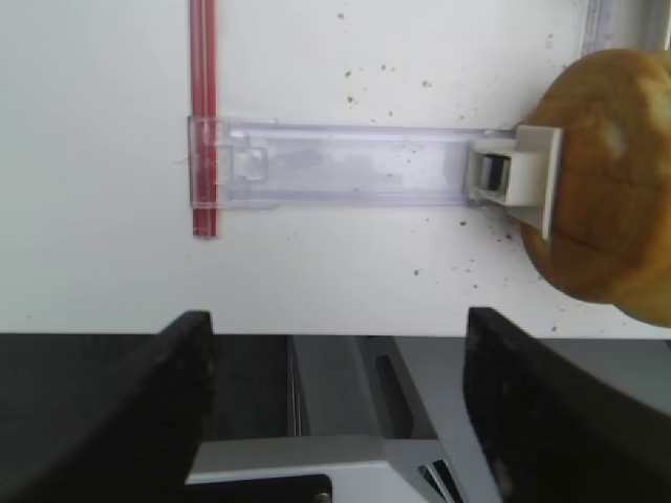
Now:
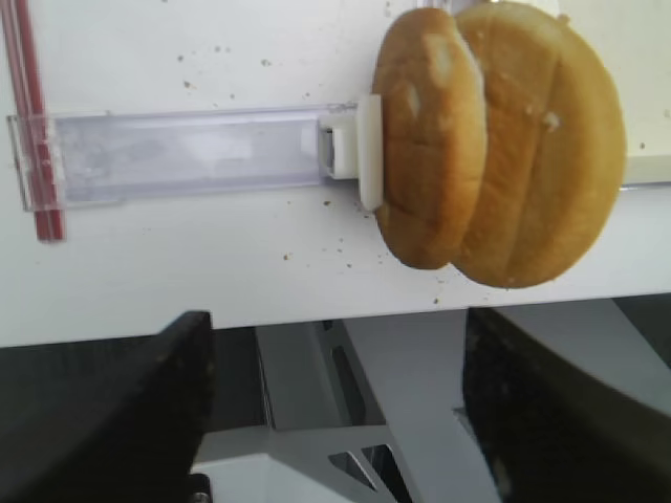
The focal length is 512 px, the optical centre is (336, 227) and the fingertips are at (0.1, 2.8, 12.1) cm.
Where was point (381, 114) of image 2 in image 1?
[560, 147]
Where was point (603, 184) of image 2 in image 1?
out of view
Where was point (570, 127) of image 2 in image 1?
out of view
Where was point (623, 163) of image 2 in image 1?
out of view
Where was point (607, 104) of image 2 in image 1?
out of view
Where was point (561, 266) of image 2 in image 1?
out of view
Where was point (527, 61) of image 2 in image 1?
out of view
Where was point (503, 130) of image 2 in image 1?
out of view
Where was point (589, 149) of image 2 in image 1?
out of view
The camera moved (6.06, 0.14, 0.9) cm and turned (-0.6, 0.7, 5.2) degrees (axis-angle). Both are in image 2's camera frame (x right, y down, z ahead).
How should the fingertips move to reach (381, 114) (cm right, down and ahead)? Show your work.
Same point in image 1: (560, 147)
Lens distortion: small
Without the rotation = (560, 147) rotated by (0.6, -0.7, -5.2) degrees = (545, 122)
Shift in x = 545 - 381 = 164 px
Pixels from centre = 545 - 336 = 209 px
Depth = (focal length · move right - pixels from centre · move ahead) / shift = (512 · 6.06 - 209 · 0.9) / 164 = (3102.72 - 188.1) / 164 = 2914.62 / 164 = 17.8 cm
Right of the camera = (x - centre x) · depth / focal length = (381 - 336) · 17.8 / 512 = 1.6 cm
Down from the camera = (y - centre y) · depth / focal length = (114 - 227) · 17.8 / 512 = -3.9 cm
From the fingertips = (right, down, depth) - fingertips = (1.6, -3.9, 17.8) - (0.1, 2.8, 12.1) = (1.5, -6.7, 5.7) cm
Between the fingers? no
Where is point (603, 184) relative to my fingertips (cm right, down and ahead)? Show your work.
Same point in image 1: out of view, so can't triangulate
Depth by eye ≈ 14.2 cm
Right of the camera = (x - centre x) · depth / focal length = (603 - 336) · 14.2 / 512 = 7.4 cm
Down from the camera = (y - centre y) · depth / focal length = (184 - 227) · 14.2 / 512 = -1.2 cm
From the fingertips = (right, down, depth) - fingertips = (7.4, -1.2, 14.2) - (0.1, 2.8, 12.1) = (7.3, -4.0, 2.1) cm
Between the fingers? no
